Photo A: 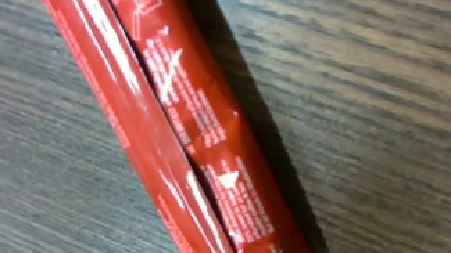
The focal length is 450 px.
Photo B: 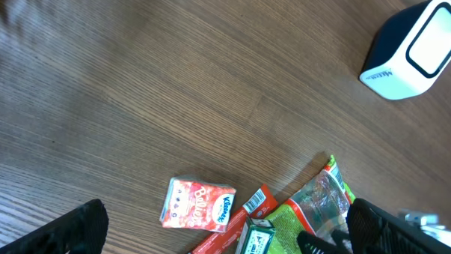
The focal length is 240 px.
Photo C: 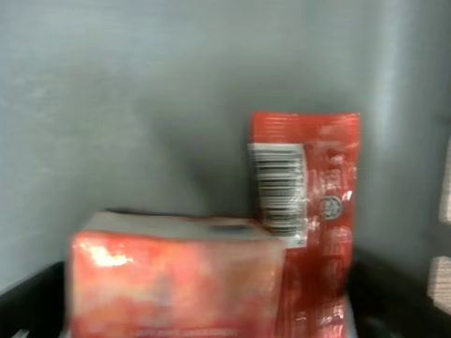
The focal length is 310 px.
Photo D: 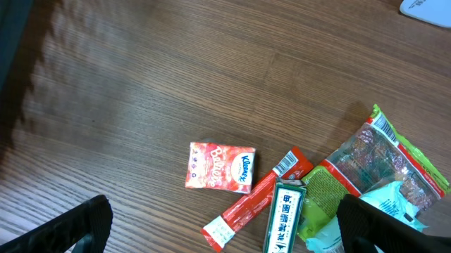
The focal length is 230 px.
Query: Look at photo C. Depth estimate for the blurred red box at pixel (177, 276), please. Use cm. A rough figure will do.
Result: 7 centimeters.
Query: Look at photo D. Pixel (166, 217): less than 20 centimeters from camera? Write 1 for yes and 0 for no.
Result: 0
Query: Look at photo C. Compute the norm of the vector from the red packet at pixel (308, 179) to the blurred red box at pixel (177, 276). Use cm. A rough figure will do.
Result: Roughly 5 centimeters in a straight line.
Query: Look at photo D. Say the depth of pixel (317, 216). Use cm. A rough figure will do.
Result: About 27 centimeters.
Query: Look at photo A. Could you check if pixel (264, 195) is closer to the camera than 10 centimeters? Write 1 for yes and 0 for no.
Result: 1
